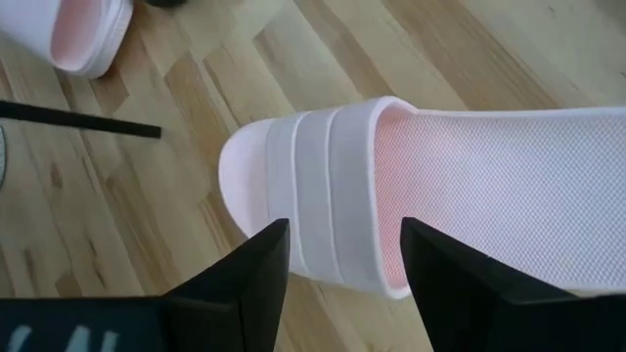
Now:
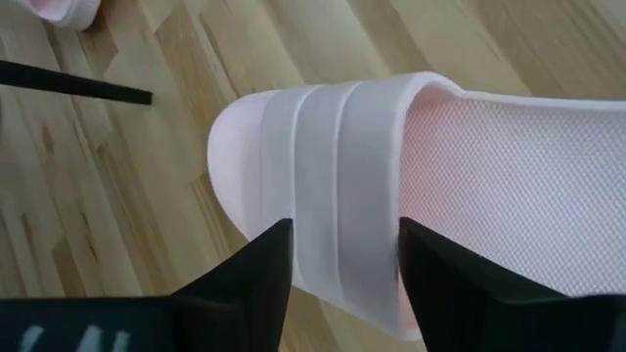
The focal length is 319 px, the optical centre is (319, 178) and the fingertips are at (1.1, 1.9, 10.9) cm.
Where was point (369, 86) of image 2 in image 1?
[347, 110]
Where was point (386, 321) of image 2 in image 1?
[376, 287]
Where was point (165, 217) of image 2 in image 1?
[174, 237]
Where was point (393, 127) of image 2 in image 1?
[368, 142]
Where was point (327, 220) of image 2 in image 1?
[324, 218]
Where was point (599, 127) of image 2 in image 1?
[525, 131]
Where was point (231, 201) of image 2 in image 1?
[240, 213]
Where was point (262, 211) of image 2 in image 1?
[269, 217]
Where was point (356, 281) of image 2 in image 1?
[351, 259]
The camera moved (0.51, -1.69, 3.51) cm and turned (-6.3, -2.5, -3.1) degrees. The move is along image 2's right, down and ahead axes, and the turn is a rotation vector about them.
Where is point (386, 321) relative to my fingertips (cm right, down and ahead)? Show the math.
In image 1: (376, 287)
Lens distortion: small
With the camera's turn undone = (376, 287) rotated by (6.3, 2.5, 3.1) degrees = (384, 253)
Shift in y = 253 − 321 = -68 px
Pixels from centre = 253 − 178 = 75 px
Depth = (focal length × move down − pixels from centre × move ahead) ÷ shift = (319 × (-1.69) − 75 × 3.51) ÷ (-68) = (-539.11 − 263.25) ÷ (-68) = -802.36 ÷ (-68) = 11.8 cm
Right of the camera = (x − centre x) × depth ÷ focal length = (386 − 319) × 11.8 ÷ 319 = 2.5 cm
Down from the camera = (y − centre y) × depth ÷ focal length = (321 − 178) × 11.8 ÷ 319 = 5.3 cm
Offset = (right, down, depth) − fingertips = (2.5, 5.3, 11.8) − (1.1, 1.9, 10.9) = (1.4, 3.4, 0.9) cm
Would the fingertips close on that exact spot? no
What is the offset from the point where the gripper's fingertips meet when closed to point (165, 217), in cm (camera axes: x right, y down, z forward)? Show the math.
In image 1: (174, 237)
Lens distortion: small
With the camera's turn undone = (174, 237) rotated by (6.3, 2.5, 3.1) degrees = (190, 193)
Shift in x = 190 − 165 = 25 px
Pixels from centre = 190 − 319 = -129 px
Depth = (focal length × move right − pixels from centre × move ahead) ÷ shift = (319 × 0.51 − (-129) × 3.51) ÷ 25 = (162.69 − (-452.79)) ÷ 25 = 615.48 ÷ 25 = 24.6 cm
Right of the camera = (x − centre x) × depth ÷ focal length = (165 − 319) × 24.6 ÷ 319 = -11.9 cm
Down from the camera = (y − centre y) × depth ÷ focal length = (217 − 178) × 24.6 ÷ 319 = 3.0 cm
Offset = (right, down, depth) − fingertips = (-11.9, 3.0, 24.6) − (1.1, 1.9, 10.9) = (-13.0, 1.1, 13.7) cm
Would the fingertips close on that exact spot? no
